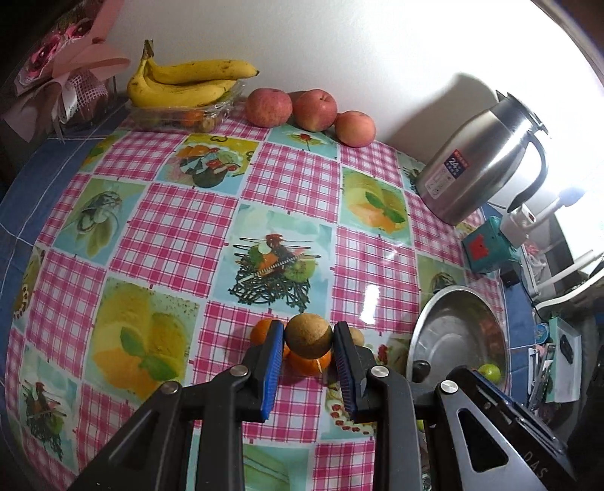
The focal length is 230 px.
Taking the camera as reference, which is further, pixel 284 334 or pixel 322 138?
pixel 322 138

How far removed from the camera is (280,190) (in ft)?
0.922

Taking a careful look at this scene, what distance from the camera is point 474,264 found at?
0.331 m

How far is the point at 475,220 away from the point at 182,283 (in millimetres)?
560

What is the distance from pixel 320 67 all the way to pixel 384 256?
13.46 inches

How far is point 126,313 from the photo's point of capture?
0.174 m

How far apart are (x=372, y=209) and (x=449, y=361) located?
9.49 inches

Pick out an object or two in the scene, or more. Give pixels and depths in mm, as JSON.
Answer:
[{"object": "teal box", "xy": [487, 246], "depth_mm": 301}, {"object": "steel kettle", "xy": [479, 159], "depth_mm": 254}, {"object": "brown kiwi", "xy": [308, 335], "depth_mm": 113}]

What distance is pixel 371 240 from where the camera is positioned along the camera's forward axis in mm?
293

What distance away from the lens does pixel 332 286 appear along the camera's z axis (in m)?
0.249

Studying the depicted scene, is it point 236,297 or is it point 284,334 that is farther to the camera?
point 236,297

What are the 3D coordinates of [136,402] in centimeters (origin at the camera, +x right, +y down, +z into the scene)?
(-15.7, 12.5, 14.3)

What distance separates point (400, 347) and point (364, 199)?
0.205m

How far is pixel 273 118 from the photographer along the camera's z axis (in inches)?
12.29

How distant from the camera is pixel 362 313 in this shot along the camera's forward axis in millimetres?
246

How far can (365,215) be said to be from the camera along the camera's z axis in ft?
1.000

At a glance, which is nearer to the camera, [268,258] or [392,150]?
[268,258]

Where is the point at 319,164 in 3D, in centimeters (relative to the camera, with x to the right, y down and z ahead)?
(2.1, -15.2, 32.4)
